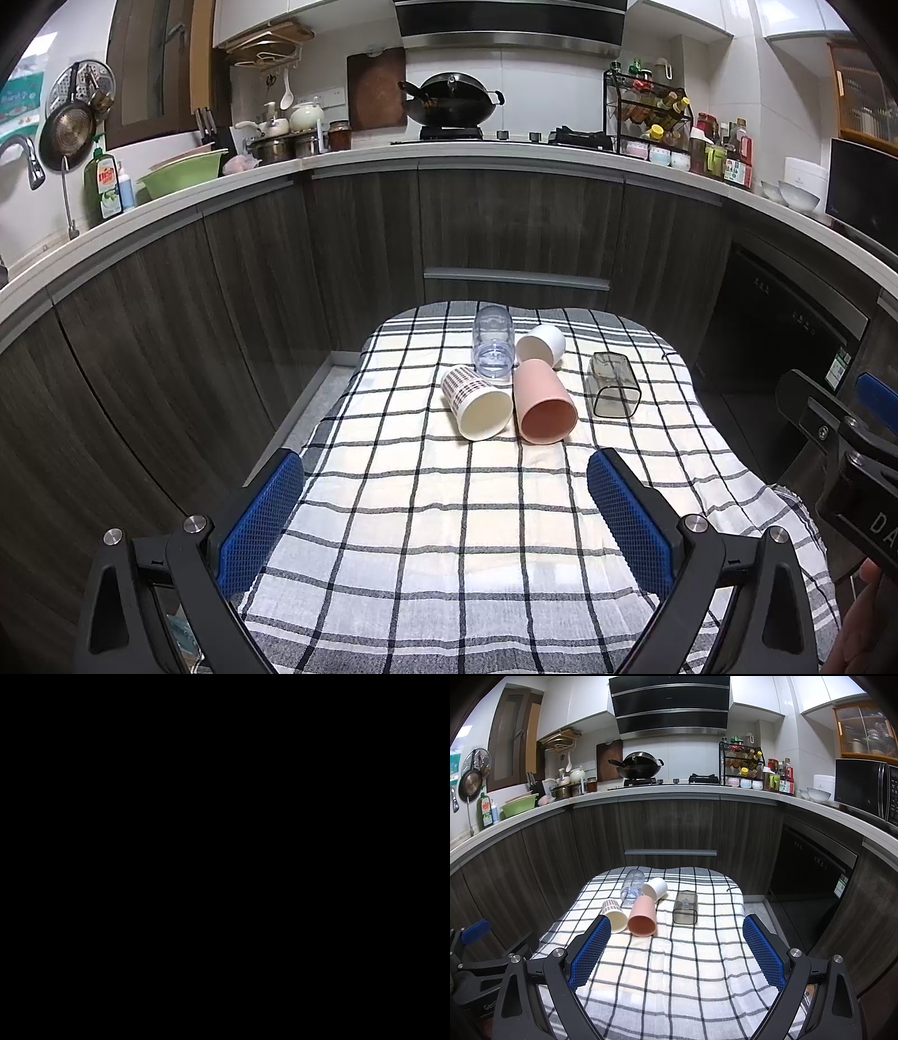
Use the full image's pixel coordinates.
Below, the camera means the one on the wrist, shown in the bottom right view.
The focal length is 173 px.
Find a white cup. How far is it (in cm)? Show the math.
Pixel: (655, 888)
Edge pixels: (648, 881), (662, 897)
Size in the image = sqrt((662 - 648)**2 + (897 - 881)**2) = 21 px
Actual size ~ 6.8 cm
Depth = focal length * actual size / size in the image = 173 * 6.8 / 21 = 56.0 cm
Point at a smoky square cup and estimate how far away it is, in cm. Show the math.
Pixel: (686, 907)
Edge pixels: (673, 907), (697, 907)
Size in the image = 697 - 673 = 24 px
Actual size ~ 7.4 cm
Depth = focal length * actual size / size in the image = 173 * 7.4 / 24 = 53.3 cm
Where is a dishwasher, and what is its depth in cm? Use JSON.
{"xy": [814, 866], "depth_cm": 59.4}
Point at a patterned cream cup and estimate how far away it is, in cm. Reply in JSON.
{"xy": [614, 914], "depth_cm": 41.9}
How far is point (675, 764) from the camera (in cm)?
129.5
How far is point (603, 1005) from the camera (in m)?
0.239
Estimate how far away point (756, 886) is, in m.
1.146
